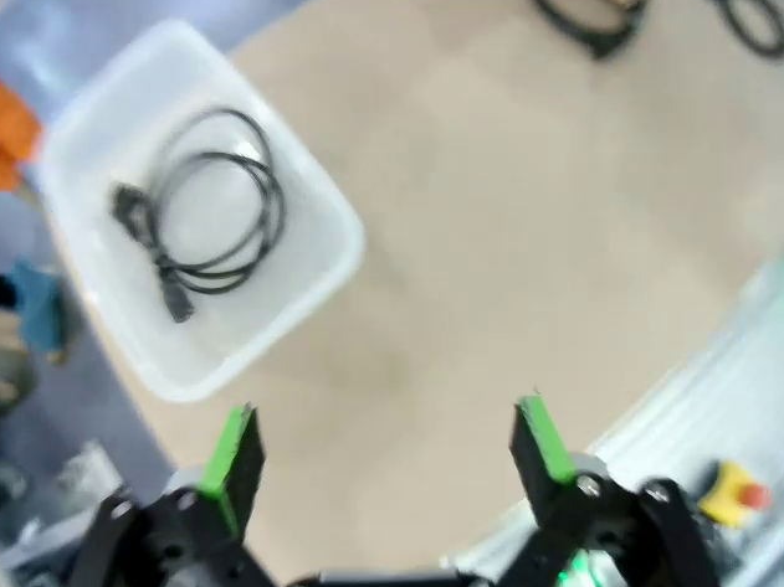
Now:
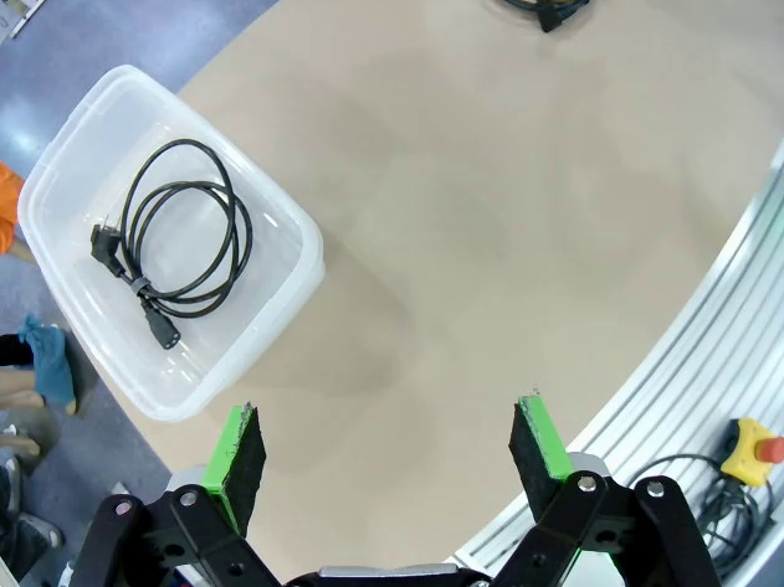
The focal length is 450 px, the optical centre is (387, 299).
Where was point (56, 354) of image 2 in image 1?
[43, 299]
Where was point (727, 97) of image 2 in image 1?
[761, 153]
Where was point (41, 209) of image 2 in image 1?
[63, 156]
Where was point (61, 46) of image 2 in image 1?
out of view
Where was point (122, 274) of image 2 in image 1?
[139, 238]
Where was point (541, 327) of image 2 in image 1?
[557, 350]
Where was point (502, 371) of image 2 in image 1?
[515, 388]
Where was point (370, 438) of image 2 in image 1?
[378, 437]
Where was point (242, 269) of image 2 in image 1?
[271, 252]
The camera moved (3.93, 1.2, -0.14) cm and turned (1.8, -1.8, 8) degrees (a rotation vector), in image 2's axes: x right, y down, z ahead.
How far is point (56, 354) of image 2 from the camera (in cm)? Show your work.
In image 1: (43, 299)
Lens distortion: too large to triangulate
Estimated depth ≈ 134.9 cm
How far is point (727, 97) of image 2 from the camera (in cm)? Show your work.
In image 1: (761, 153)
Lens distortion: too large to triangulate
Estimated depth ≈ 40.6 cm
